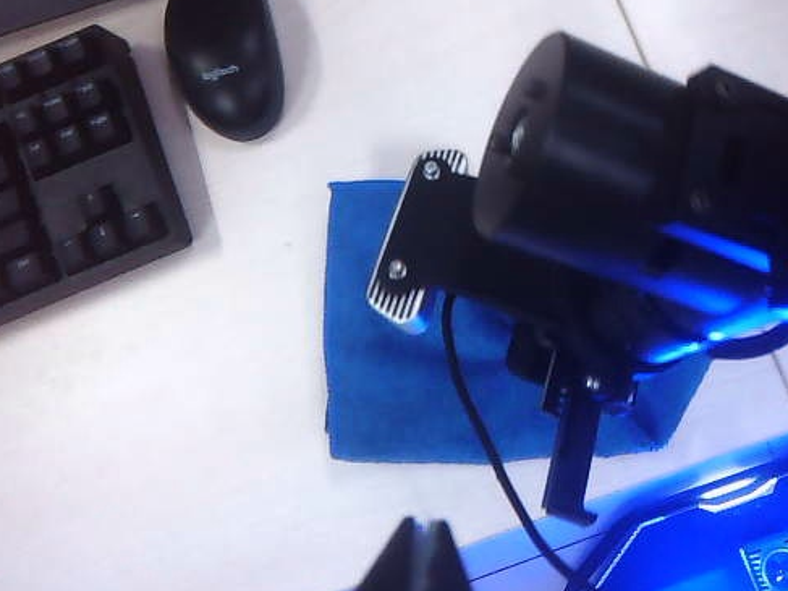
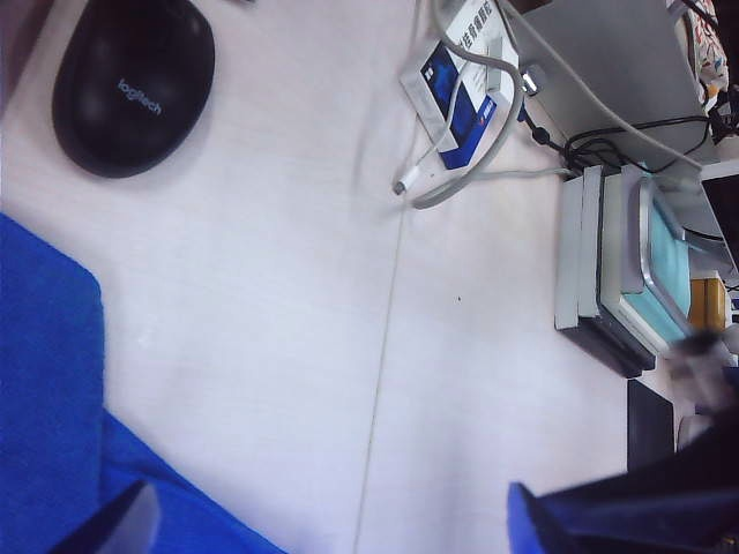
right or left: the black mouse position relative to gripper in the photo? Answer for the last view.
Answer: left
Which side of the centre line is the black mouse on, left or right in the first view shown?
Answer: left
